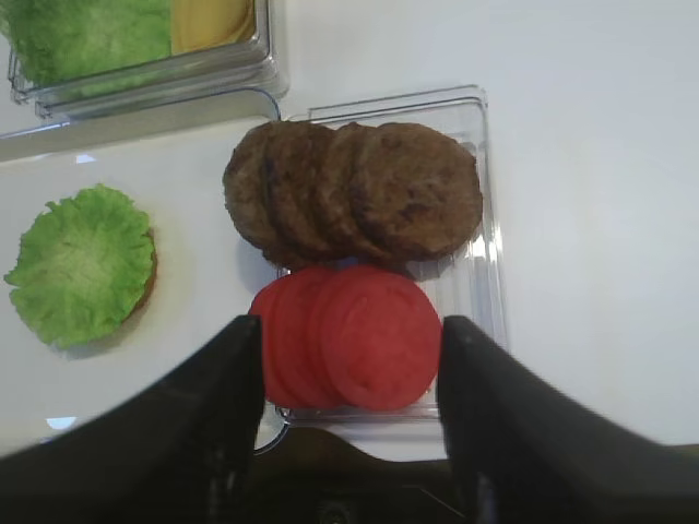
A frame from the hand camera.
### If a hand at the photo's centre reaches for the lettuce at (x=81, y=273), does it go left or right?
Left

### To spot the lettuce near the beginning of an edge-to-edge sweep of the photo, should the sweep begin at the left or right edge?
Left

